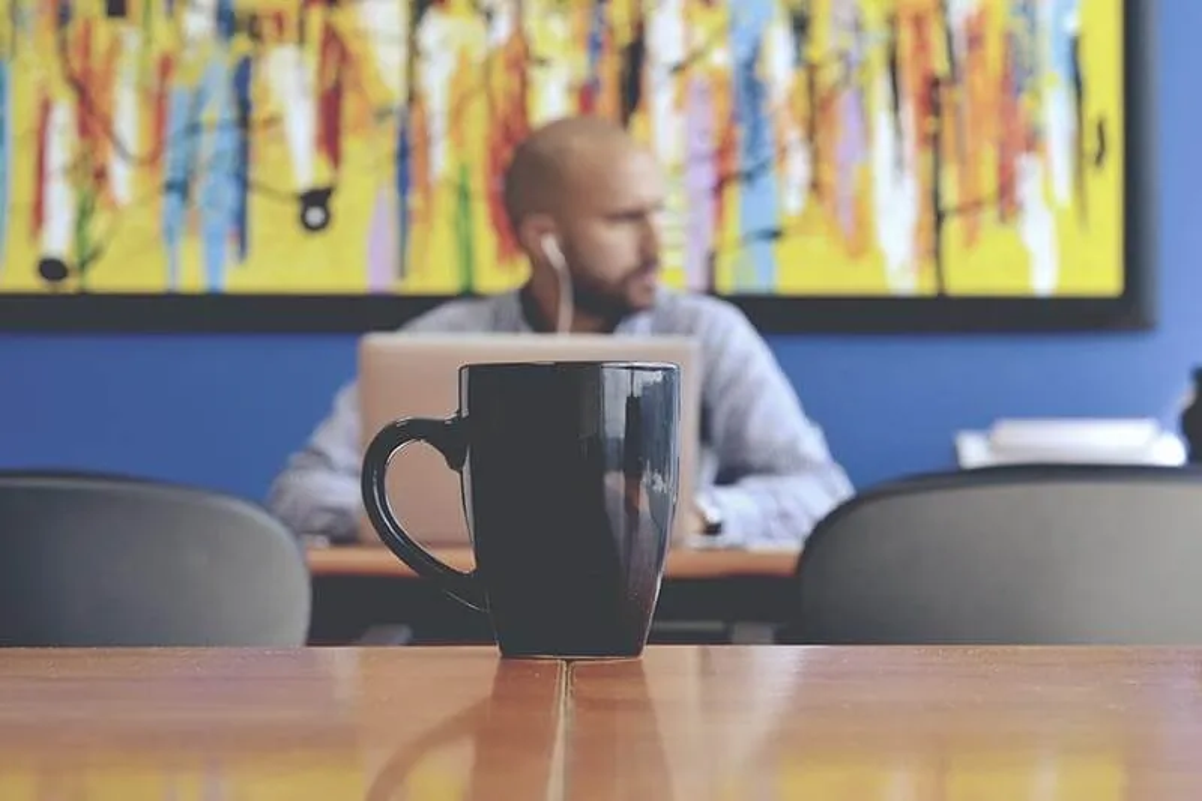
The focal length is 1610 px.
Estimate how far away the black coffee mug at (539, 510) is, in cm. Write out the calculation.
Opposite edges: (361, 492), (678, 492)
True size ≈ 11.6 cm
Apparent size = 678 - 361 = 317 px
Distance = focal length * true size / apparent size = 1610 * 11.6 / 317 = 58.9 cm
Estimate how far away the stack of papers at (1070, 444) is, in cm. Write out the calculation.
Opposite edges: (955, 444), (1183, 441)
True size ≈ 38.0 cm
Apparent size = sqrt((1183 - 955)^2 + (444 - 441)^2) = 228 px
Distance = focal length * true size / apparent size = 1610 * 38.0 / 228 = 268.3 cm
